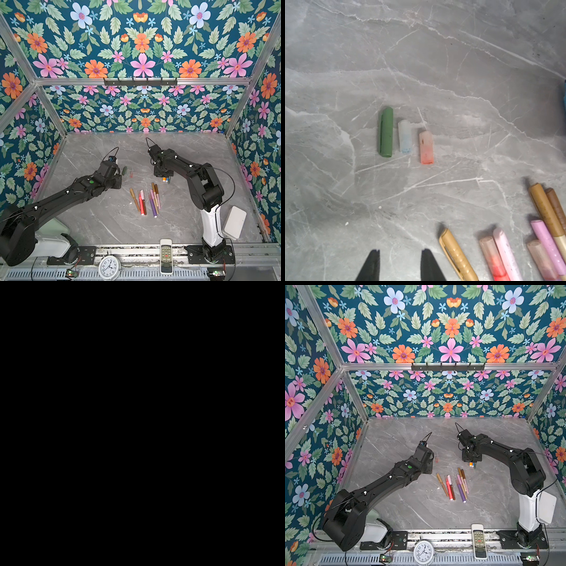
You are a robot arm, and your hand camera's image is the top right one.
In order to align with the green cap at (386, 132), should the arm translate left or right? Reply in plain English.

With respect to the fingers, the green cap at (386, 132) is located on the left.

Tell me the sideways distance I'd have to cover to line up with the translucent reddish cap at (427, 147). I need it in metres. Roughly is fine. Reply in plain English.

The off-center distance of the translucent reddish cap at (427, 147) from the gripper centerline is 0.03 metres right.

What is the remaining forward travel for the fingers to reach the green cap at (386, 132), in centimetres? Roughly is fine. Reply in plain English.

Measured along the approach axis, the fingertips are short of the green cap at (386, 132) by 14 centimetres.

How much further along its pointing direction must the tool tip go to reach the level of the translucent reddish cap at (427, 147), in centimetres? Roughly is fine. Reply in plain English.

The approach-axis offset between the TCP and the translucent reddish cap at (427, 147) is 13 centimetres.

